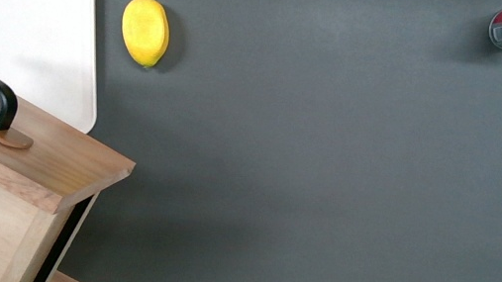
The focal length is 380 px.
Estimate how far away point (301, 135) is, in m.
0.55
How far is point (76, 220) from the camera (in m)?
0.33
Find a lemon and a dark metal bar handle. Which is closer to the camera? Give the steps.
Lemon: pixel (146, 25), depth ≈ 47.3 cm
Dark metal bar handle: pixel (7, 99), depth ≈ 27.2 cm
Comparison: 27.2 < 47.3
Closer to the camera: dark metal bar handle
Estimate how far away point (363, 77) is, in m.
0.53
